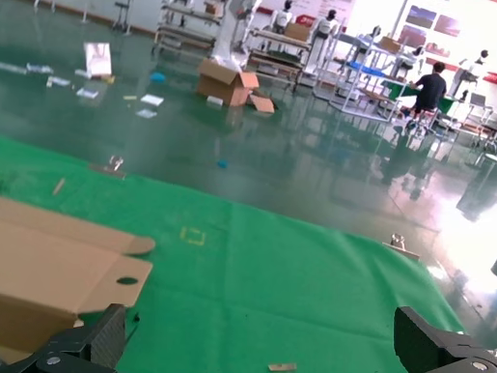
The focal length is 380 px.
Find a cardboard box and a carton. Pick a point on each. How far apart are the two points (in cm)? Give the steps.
Cardboard box: pixel (221, 82), depth: about 453.7 cm
Carton: pixel (298, 32), depth: about 698.7 cm
Difference in the image plane: about 191.8 cm
Depth difference = 698.7 - 453.7 = 245.0 cm
Straight-line distance = sqrt(difference in the image plane^2 + depth difference^2) = sqrt(191.8^2 + 245.0^2) = 311.1 cm
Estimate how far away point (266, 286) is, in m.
0.545
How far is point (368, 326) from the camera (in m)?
0.522
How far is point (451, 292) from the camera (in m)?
2.426
